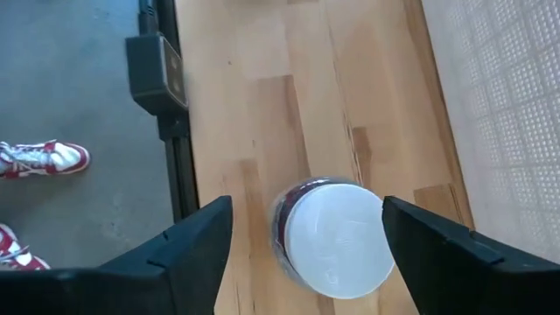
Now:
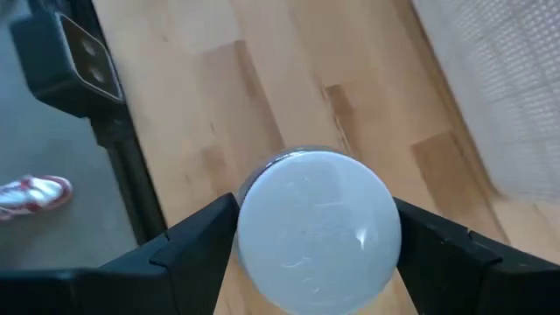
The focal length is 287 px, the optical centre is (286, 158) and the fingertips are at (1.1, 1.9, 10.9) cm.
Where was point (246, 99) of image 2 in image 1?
[285, 125]
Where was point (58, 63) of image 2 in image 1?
[155, 75]
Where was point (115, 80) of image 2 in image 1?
[185, 89]
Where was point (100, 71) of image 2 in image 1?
[178, 82]
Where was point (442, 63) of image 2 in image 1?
[452, 125]
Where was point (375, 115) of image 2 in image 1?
[389, 158]
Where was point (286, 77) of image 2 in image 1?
[321, 113]
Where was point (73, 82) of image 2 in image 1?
[162, 91]
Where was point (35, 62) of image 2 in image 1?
[139, 71]
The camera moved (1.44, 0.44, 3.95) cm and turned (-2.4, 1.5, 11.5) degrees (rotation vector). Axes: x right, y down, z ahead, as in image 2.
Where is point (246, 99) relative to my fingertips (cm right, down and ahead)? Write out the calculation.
Same point in image 1: (285, 125)
Lens distortion: small
Corrected for the turn = (285, 125) rotated by (2.4, -1.5, -11.5) degrees = (270, 114)
Disparity in x = 270 - 246 = 24 px
Pixels from centre = 270 - 286 = -16 px
Depth = (focal length × move right - pixels from centre × move ahead) / disparity = (287 × 1.44 - (-16) × 3.95) / 24 = (413.28 - (-63.2)) / 24 = 476.48 / 24 = 19.9 cm
Right of the camera = (x - centre x) × depth / focal length = (246 - 286) × 19.9 / 287 = -2.8 cm
Down from the camera = (y - centre y) × depth / focal length = (99 - 158) × 19.9 / 287 = -4.1 cm
Offset = (right, down, depth) - fingertips = (-2.8, -4.1, 19.9) - (1.1, 1.9, 10.9) = (-3.9, -6.0, 9.0) cm
Between the fingers? no
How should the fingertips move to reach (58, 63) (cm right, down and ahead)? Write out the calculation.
Same point in image 1: (155, 75)
Lens distortion: small
Corrected for the turn = (155, 75) rotated by (2.4, -1.5, -11.5) degrees = (129, 90)
Disparity in x = 129 - 58 = 71 px
Pixels from centre = 129 - 286 = -157 px
Depth = (focal length × move right - pixels from centre × move ahead) / disparity = (287 × 1.44 - (-157) × 3.95) / 71 = (413.28 - (-620.15)) / 71 = 1033.43 / 71 = 14.6 cm
Right of the camera ≈ -11.9 cm
Down from the camera ≈ -4.9 cm
Offset = (right, down, depth) - fingertips = (-11.9, -4.9, 14.6) - (1.1, 1.9, 10.9) = (-13.0, -6.8, 3.7) cm
Between the fingers? no
